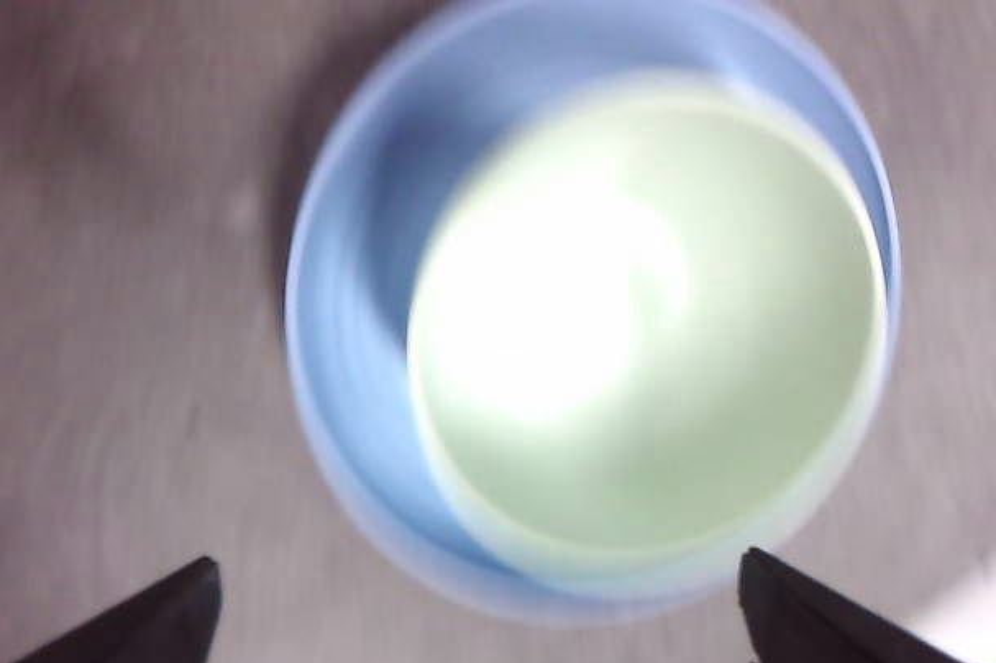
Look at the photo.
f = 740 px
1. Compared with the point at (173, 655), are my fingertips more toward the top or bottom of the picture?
top
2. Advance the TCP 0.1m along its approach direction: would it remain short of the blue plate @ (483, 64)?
yes
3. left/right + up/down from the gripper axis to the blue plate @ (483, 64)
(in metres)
left 0.001m; up 0.085m
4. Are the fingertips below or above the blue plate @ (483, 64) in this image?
below
